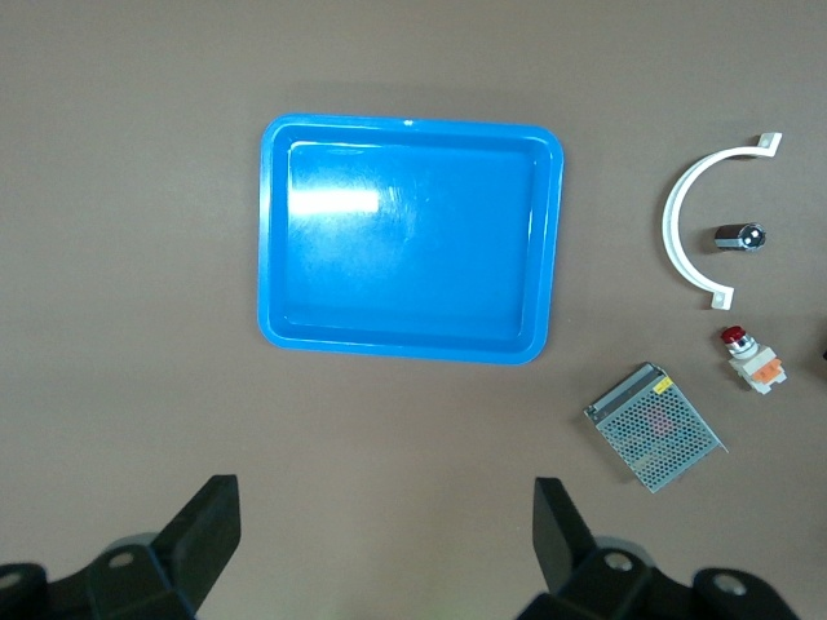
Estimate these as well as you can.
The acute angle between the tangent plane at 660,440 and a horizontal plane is 6 deg.
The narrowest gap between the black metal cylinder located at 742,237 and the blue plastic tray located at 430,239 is 18 centimetres.
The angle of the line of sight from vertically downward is 8 deg.
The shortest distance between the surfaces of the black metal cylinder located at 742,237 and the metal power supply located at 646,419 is 15 centimetres.
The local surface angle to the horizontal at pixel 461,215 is 0 deg.
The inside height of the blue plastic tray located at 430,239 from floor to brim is 3 centimetres.
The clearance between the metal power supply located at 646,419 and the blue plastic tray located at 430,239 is 9 centimetres.
